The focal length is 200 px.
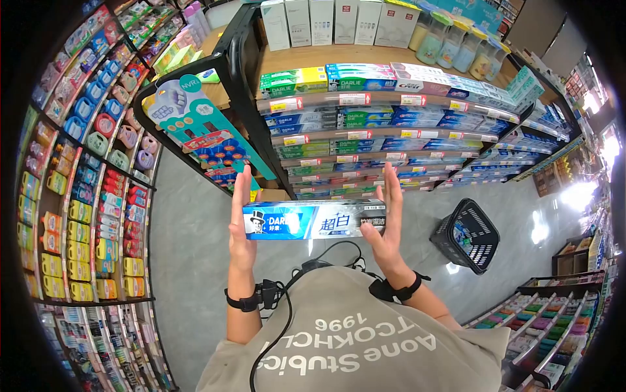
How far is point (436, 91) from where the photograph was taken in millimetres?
506

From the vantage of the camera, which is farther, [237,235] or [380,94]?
[380,94]

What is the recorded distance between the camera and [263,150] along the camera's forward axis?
0.775 metres

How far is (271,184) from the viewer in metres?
1.217

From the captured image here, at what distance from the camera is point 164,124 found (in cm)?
48.7

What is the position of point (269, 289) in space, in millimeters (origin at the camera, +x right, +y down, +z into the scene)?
(-106, 185, 377)

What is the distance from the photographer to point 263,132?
0.664m

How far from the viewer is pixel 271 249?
1.499 meters

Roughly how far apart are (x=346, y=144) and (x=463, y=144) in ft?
2.174

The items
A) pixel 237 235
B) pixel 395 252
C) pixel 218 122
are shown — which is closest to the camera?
pixel 237 235

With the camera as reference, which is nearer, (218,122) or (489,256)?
(218,122)

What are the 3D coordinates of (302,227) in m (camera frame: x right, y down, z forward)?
(-0.029, 0.044, 0.318)

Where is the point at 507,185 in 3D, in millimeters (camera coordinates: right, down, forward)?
(2187, -164, 1579)

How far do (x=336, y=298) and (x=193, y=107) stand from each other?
64.2cm

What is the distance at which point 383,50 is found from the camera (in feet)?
1.884

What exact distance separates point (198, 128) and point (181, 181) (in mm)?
1531

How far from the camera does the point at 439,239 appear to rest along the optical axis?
4.243ft

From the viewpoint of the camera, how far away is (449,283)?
1.448 m

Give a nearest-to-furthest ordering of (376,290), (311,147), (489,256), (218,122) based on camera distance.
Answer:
(376,290)
(218,122)
(311,147)
(489,256)

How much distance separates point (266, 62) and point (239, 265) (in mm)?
630

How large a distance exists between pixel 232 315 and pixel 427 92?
80.4 centimetres

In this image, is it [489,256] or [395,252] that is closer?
[395,252]

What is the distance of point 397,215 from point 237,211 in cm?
25.6
